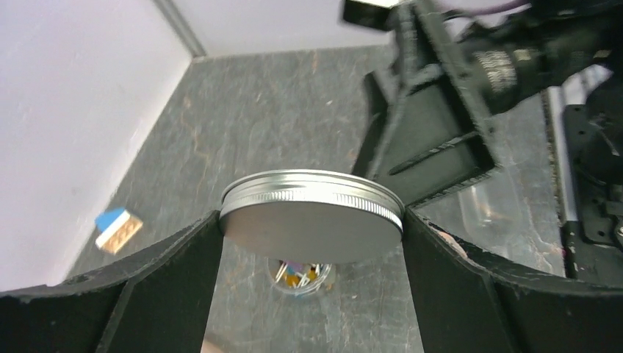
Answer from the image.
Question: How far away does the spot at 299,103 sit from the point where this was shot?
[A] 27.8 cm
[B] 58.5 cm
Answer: [B]

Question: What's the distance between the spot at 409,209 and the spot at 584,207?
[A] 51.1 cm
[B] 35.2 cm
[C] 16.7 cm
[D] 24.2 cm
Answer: [B]

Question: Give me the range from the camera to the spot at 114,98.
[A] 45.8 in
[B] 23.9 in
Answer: [B]

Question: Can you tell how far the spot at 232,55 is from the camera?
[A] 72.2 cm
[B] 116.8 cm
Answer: [A]

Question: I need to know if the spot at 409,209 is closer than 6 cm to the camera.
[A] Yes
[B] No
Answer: [B]

